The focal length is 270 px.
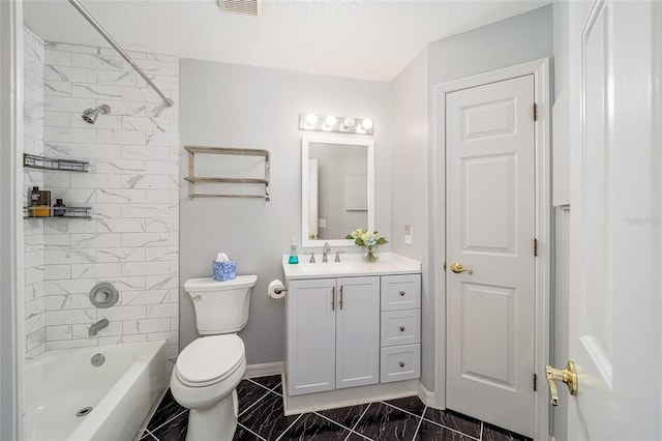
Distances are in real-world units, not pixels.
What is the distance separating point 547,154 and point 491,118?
14.6 inches

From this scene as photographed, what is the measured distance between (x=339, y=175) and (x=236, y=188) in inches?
34.3

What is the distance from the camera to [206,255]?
2080 mm

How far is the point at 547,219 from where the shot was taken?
149 centimetres

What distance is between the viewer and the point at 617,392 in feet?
1.30

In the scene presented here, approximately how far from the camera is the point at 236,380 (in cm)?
146

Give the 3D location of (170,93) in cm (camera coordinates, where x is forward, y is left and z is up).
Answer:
(202, 122, 96)

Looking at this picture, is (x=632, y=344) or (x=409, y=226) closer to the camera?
(x=632, y=344)

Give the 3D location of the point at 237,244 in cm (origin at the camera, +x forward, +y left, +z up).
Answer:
(213, 75, -19)

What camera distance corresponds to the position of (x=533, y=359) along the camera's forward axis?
154 centimetres

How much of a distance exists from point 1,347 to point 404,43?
2.32 m

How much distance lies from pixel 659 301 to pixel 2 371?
0.95 meters

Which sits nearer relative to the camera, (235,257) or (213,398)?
(213,398)

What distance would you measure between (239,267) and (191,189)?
0.70 meters

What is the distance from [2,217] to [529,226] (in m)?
2.02

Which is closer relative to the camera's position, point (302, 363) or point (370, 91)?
point (302, 363)

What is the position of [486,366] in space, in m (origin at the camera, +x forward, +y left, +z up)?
(1.66, -0.97, -0.91)

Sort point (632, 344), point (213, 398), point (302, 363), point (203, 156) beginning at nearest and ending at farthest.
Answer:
point (632, 344) → point (213, 398) → point (302, 363) → point (203, 156)

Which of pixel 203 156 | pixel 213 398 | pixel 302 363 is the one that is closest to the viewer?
pixel 213 398

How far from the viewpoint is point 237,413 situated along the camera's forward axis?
1.74 m

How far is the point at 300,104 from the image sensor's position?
2.25 meters

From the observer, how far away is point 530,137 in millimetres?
1527

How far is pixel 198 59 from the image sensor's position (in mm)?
2068
